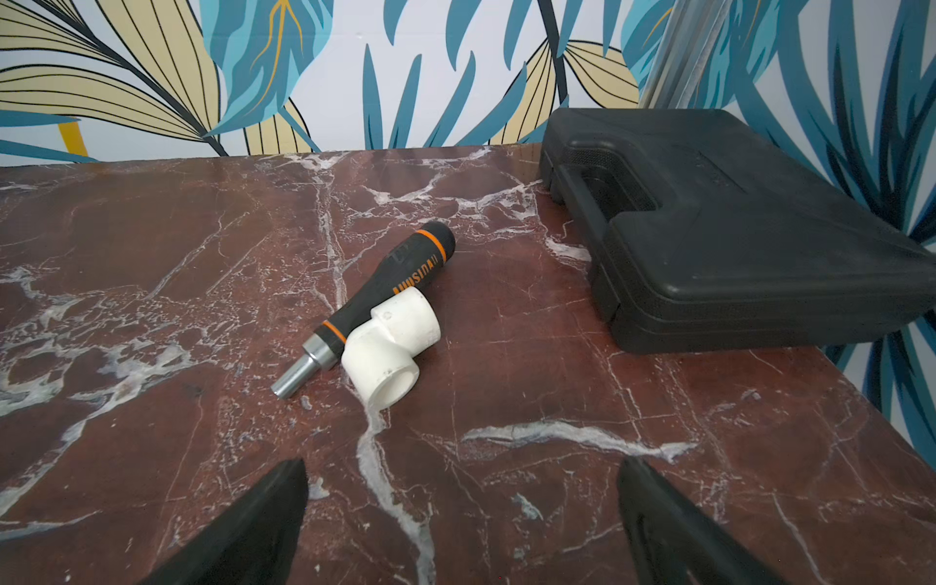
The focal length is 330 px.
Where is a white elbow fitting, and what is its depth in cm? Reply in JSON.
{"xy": [401, 330], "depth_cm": 19.2}
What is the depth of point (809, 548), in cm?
15.6
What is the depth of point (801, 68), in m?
0.272
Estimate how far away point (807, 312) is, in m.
0.192
